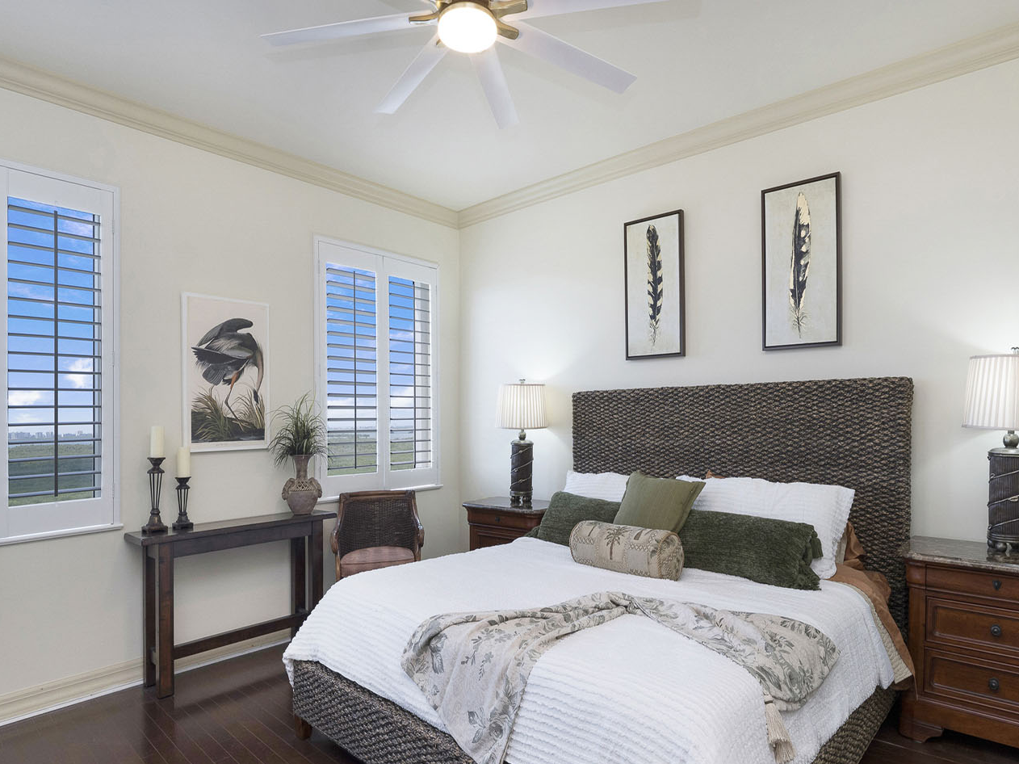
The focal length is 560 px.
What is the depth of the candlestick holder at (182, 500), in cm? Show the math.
Endpoints: (184, 477), (183, 529)
Physical span ≈ 29.9 cm
Span in the image = √((184 - 183)² + (529 - 477)²) = 52 px
Distance = focal length · physical span / span in the image = 560 · 29.9 / 52 = 322.0 cm
